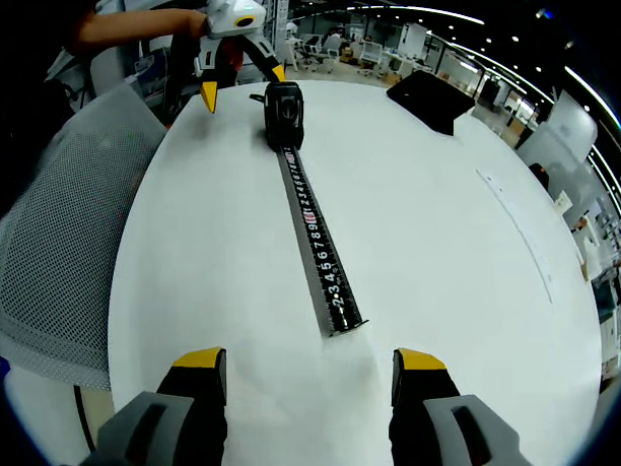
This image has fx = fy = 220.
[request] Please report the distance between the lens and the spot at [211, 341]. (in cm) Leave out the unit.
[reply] 13.4
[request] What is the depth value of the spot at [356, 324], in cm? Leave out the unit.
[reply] 14.0
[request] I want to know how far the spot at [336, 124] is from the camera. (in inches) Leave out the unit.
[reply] 13.2
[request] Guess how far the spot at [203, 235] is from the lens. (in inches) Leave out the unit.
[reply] 7.3
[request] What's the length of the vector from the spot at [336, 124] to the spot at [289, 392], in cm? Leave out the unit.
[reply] 37.2
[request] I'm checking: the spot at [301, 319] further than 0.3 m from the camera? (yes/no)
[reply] no
